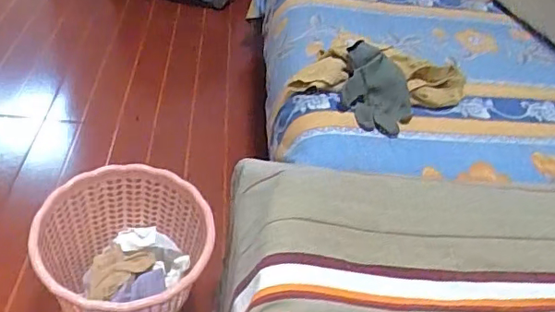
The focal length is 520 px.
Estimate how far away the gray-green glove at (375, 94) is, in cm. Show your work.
Edge pixels: (370, 43), (370, 131)
Real span ≈ 15.1 cm
Span in pixels = 131 − 43 = 88 px
Distance from the camera = focal length × real span / span in pixels = 520 × 15.1 / 88 = 89.2 cm
